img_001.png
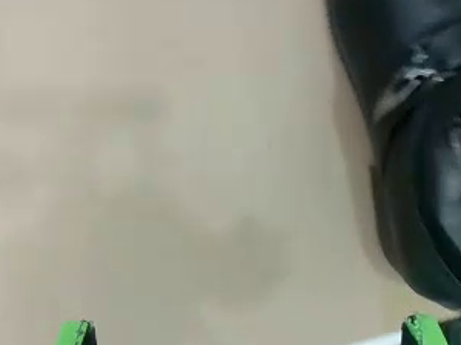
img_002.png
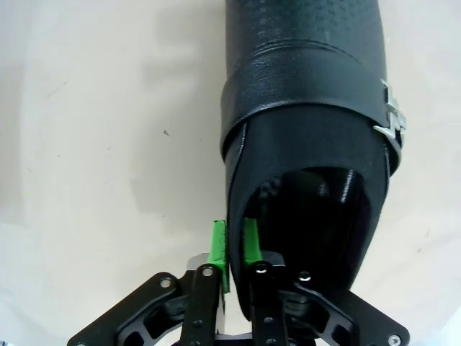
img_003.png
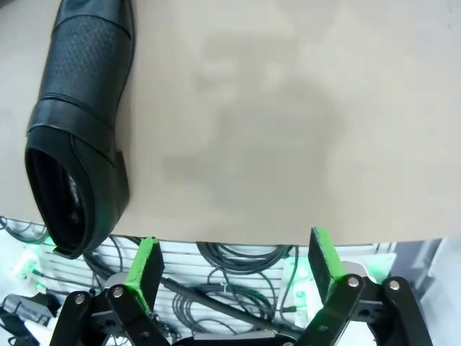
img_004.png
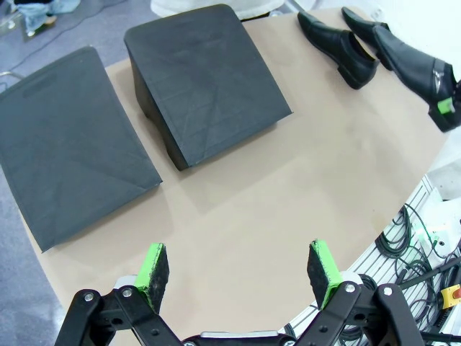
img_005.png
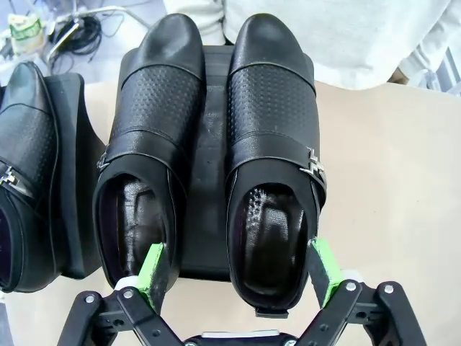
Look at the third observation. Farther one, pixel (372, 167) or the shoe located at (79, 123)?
pixel (372, 167)
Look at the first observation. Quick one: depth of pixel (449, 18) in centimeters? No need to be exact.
24
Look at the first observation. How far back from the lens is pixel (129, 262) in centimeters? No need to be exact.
30
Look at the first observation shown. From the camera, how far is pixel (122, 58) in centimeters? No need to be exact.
29
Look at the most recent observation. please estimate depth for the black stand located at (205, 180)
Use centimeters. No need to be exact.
26
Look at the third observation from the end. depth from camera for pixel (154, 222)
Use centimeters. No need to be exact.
28
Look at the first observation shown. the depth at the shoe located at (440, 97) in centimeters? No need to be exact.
23
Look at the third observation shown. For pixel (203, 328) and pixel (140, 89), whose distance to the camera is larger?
pixel (203, 328)
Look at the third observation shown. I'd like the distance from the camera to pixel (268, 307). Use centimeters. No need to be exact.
54
